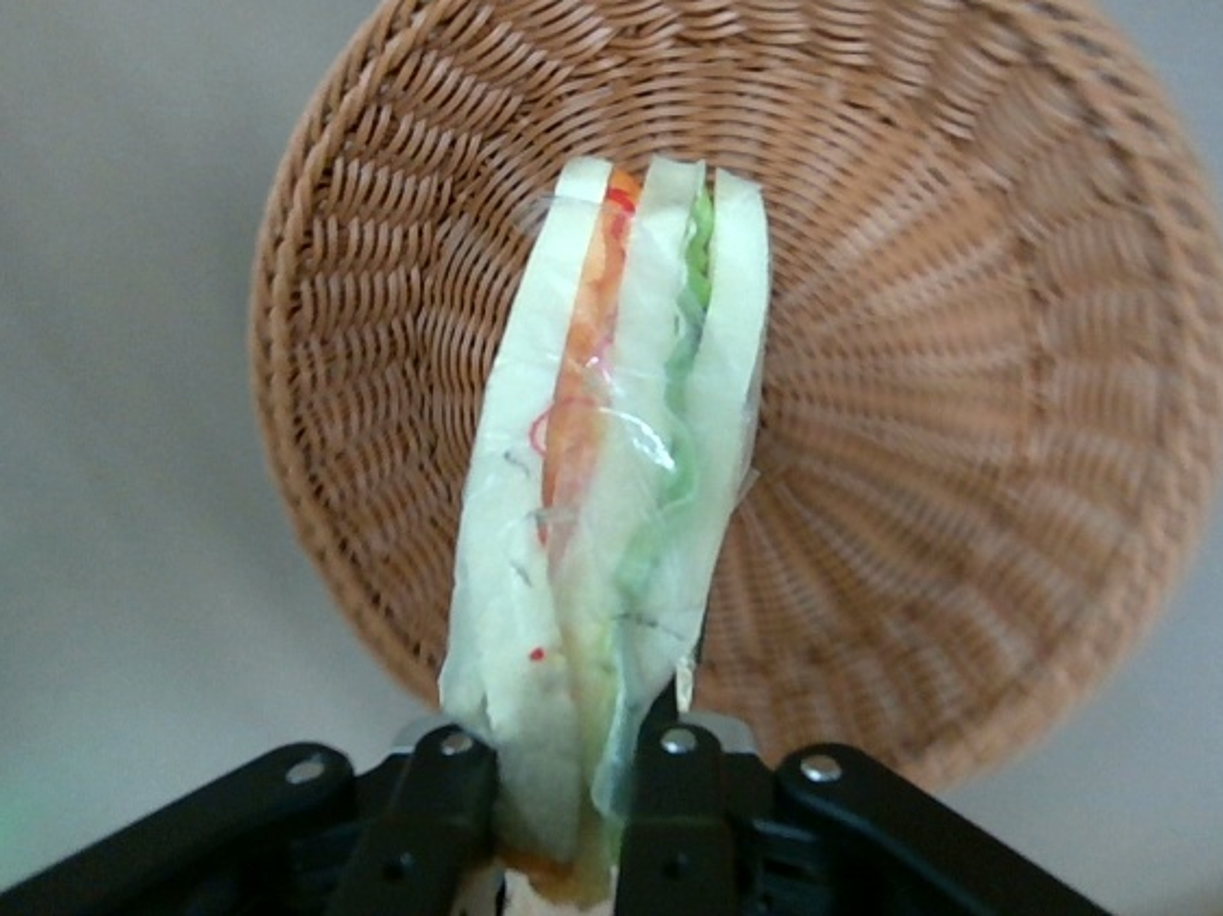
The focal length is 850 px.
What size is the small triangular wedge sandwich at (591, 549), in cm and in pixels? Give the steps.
True size: about 12.6 cm
Edges: (528, 851), (673, 159)
Size in the image = sqrt((673 - 528)^2 + (851 - 159)^2) = 707 px
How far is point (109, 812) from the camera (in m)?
0.417
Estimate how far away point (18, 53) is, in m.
0.334
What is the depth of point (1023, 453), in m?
0.276
